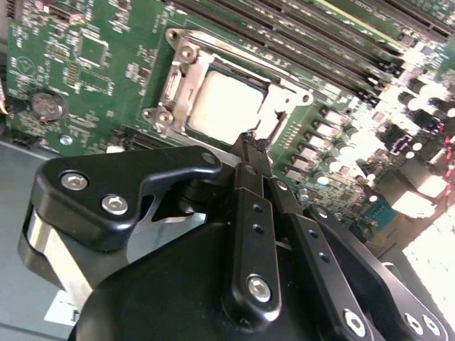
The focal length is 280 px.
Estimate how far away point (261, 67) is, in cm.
17.9
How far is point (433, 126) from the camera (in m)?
0.181
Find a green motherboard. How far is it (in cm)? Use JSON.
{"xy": [93, 64], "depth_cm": 18.3}
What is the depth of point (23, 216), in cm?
17.1
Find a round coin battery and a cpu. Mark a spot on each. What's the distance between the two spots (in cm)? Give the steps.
Round coin battery: at (47, 106), depth ≈ 19.3 cm
Cpu: at (224, 106), depth ≈ 18.6 cm
Offset in the image plane ≈ 12.3 cm
Depth offset = 19.3 − 18.6 = 0.7 cm
Total distance = √(offset in the image plane² + depth offset²) = √(12.3² + 0.7²) = 12.3 cm
